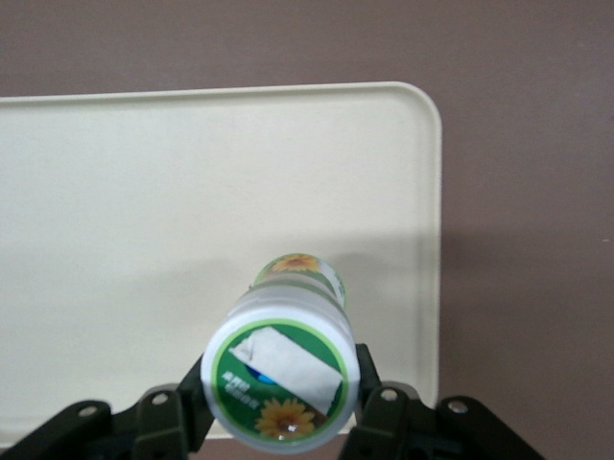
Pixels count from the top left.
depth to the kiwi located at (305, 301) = can't see any kiwi
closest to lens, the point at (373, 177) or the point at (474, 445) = the point at (474, 445)
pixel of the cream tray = (144, 212)
